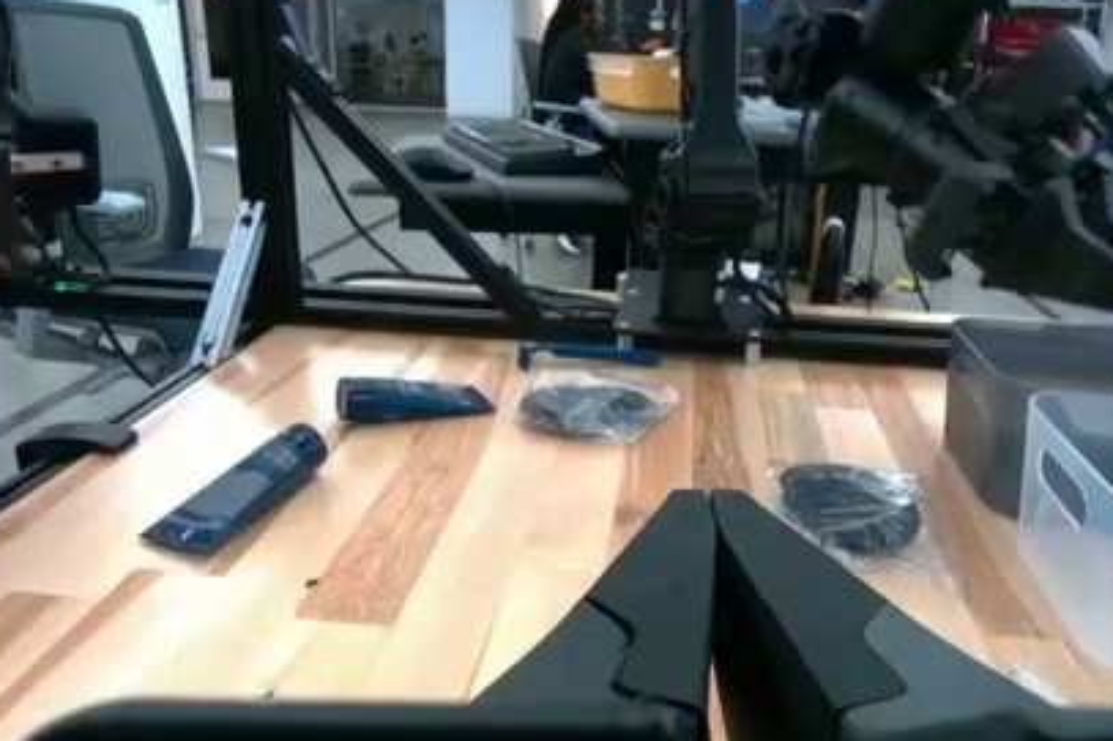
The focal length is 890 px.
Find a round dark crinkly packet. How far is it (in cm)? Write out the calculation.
Position in the image: (851, 504)
Edges: (780, 505), (919, 519)
Size in pixels = √((919 − 780)² + (519 − 505)²) = 140 px
Actual size ≈ 7.8 cm
Depth = focal length × actual size ÷ size in pixels = 890 × 7.8 ÷ 140 = 49.6 cm
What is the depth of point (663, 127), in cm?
127.5
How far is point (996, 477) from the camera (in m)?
0.518
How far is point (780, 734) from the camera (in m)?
0.072
